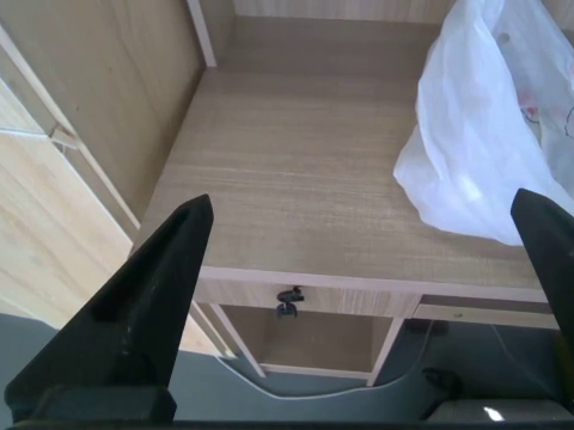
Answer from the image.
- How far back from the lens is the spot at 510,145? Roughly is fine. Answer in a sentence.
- It's roughly 33 cm from the lens.
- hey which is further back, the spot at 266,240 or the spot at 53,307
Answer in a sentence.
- The spot at 53,307 is further away.
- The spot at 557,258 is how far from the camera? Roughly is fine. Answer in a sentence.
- That's 10 cm.
